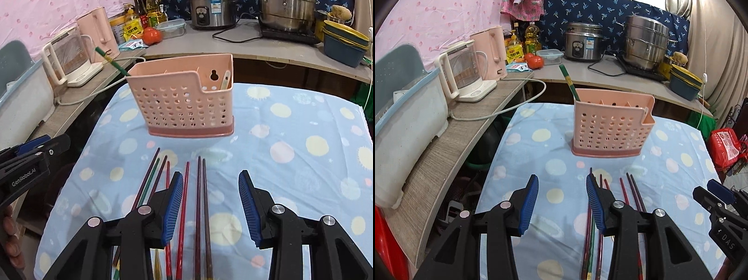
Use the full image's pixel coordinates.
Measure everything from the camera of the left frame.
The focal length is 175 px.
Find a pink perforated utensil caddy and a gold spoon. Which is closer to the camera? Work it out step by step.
Pink perforated utensil caddy: pixel (184, 102), depth ≈ 28.8 cm
Gold spoon: pixel (158, 269), depth ≈ 18.4 cm
Compare the depths: 18.4 < 28.8
Closer: gold spoon
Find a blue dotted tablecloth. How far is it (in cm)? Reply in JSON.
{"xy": [308, 158], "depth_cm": 28.4}
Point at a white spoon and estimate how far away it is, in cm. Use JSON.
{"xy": [225, 80], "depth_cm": 30.8}
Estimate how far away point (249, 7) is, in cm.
88.5
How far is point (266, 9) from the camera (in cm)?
59.1
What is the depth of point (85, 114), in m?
0.558
